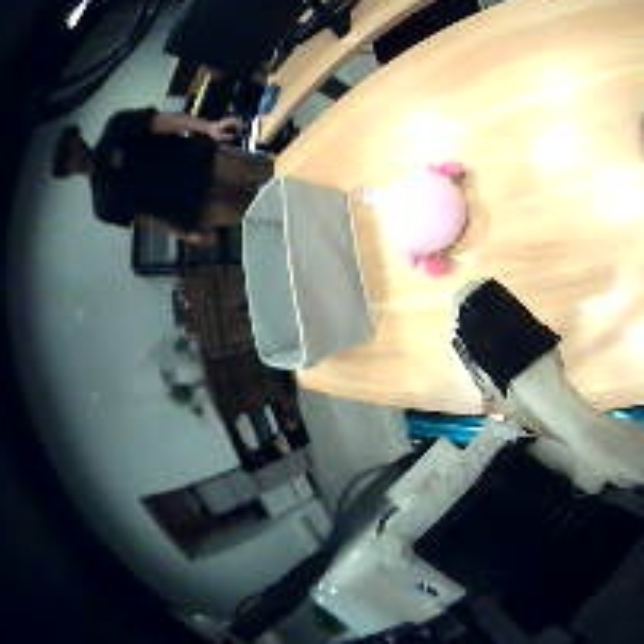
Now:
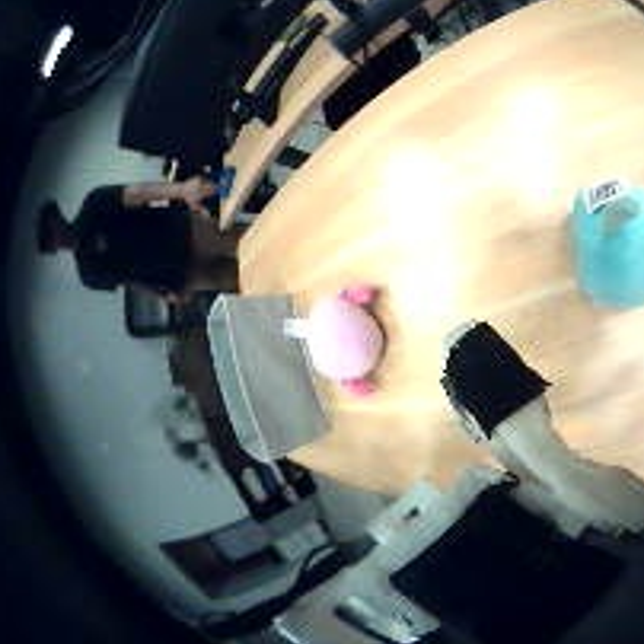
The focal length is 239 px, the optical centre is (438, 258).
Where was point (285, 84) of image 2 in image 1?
[356, 6]
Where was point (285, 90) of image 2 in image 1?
[356, 11]
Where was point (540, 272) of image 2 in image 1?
[621, 155]
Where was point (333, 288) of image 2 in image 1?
[404, 177]
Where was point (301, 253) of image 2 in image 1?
[365, 149]
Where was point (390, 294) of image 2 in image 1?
[476, 175]
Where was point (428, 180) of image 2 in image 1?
[522, 81]
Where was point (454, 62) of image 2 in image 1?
[541, 3]
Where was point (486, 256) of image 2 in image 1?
[576, 141]
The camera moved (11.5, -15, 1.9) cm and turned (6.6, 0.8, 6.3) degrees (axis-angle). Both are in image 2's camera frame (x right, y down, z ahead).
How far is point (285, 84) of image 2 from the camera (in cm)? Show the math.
Same point in image 1: (356, 6)
Lens distortion: too large to triangulate
Depth ~ 50.0 cm
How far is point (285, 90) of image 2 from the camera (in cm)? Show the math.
Same point in image 1: (356, 11)
Lens distortion: too large to triangulate
Depth ~ 49.2 cm
